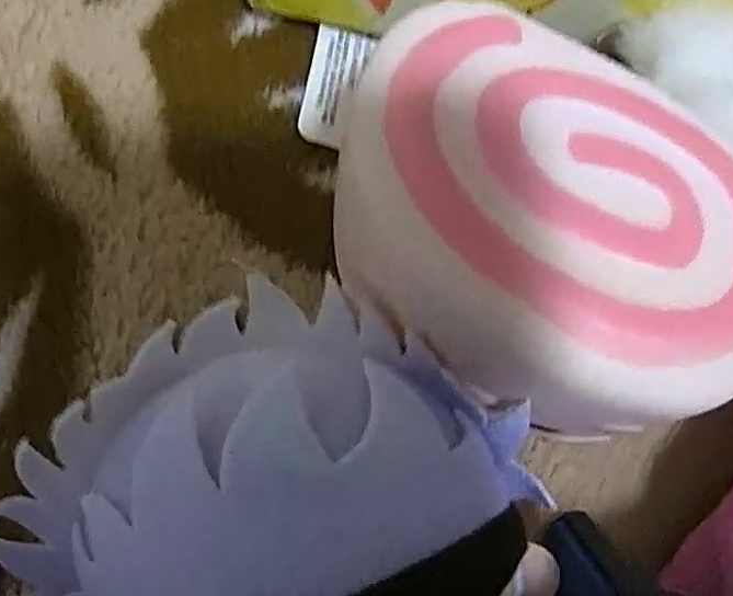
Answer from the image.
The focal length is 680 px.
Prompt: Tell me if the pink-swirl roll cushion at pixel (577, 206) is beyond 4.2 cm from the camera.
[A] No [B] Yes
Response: B

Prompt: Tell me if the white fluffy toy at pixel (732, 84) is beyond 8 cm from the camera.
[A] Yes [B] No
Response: A

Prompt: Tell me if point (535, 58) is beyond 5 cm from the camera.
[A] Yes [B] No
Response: A

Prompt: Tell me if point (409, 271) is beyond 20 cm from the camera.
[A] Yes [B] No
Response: B

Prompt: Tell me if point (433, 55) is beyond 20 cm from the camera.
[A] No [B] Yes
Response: A

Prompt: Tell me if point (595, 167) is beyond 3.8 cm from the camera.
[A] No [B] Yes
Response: B

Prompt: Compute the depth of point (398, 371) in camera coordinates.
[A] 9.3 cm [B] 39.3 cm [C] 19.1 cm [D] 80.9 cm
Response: A

